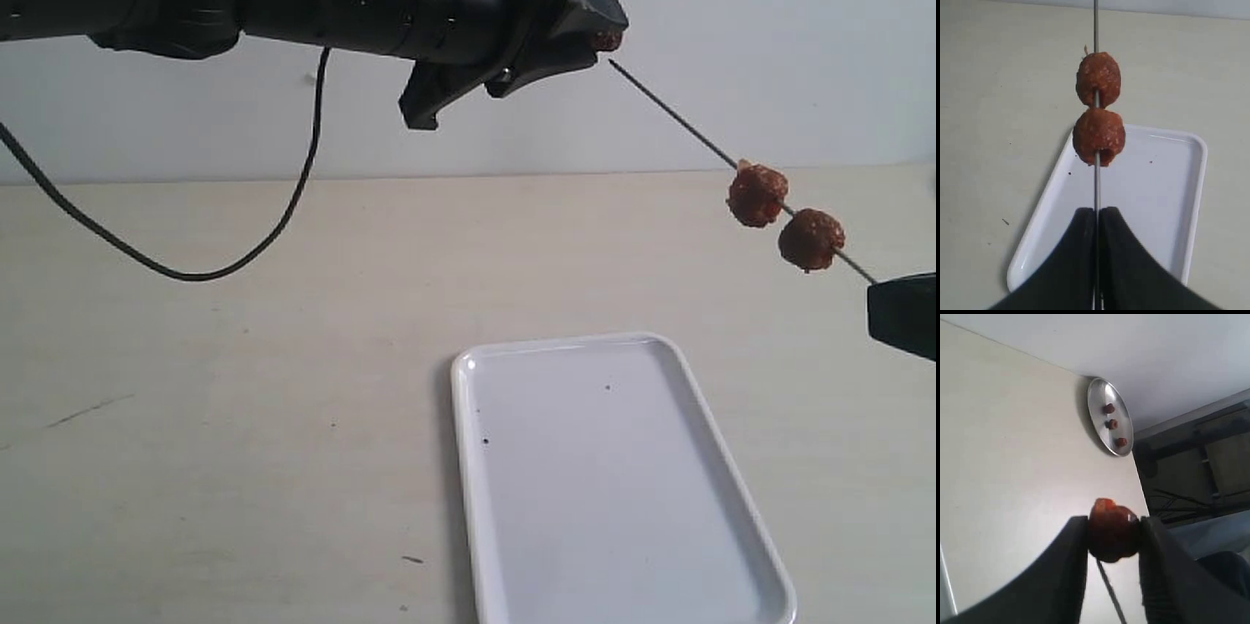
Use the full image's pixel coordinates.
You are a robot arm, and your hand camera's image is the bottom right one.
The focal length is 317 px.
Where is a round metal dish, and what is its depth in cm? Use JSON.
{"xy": [1098, 405], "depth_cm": 78.6}
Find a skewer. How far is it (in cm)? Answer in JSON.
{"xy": [1109, 588], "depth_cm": 60.3}
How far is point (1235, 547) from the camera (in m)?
2.084
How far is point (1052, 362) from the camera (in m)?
0.670
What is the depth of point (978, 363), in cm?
50.0
